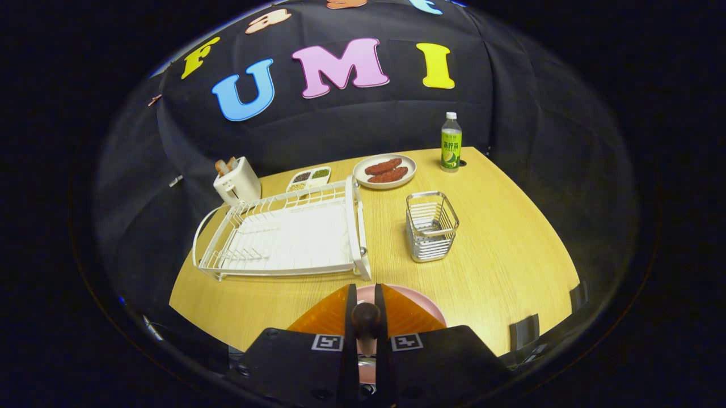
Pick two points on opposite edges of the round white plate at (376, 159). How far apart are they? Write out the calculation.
Actual span ≈ 19.0 cm
Edges: (353, 171), (415, 171)
Span in pixels = 415 - 353 = 62 px
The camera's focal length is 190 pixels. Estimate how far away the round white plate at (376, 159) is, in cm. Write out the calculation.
Depth = focal length × actual span / span in pixels = 190 × 19.0 / 62 = 58.2 cm
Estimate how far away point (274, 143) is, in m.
0.67
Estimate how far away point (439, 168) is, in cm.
54.4
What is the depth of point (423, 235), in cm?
25.9
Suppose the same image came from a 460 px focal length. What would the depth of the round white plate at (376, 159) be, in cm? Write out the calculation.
Depth = focal length × actual span / span in pixels = 460 × 19.0 / 62 = 141.0 cm
